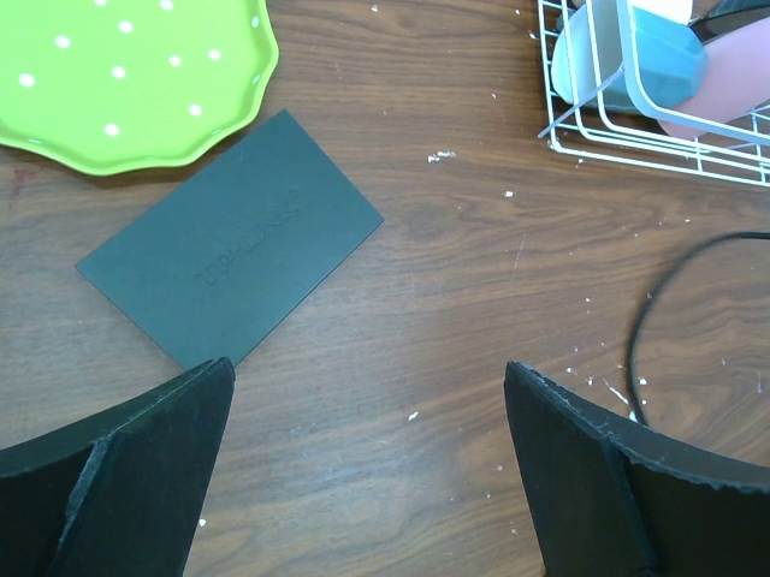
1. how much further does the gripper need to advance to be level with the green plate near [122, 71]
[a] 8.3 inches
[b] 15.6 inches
a
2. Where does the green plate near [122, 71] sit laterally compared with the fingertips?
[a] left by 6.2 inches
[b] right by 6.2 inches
a
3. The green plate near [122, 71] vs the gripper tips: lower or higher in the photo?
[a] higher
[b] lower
a
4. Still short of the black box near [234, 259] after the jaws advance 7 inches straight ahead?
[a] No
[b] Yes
a
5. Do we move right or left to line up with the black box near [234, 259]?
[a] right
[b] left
b
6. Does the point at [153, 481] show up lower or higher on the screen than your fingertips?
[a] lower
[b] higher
a
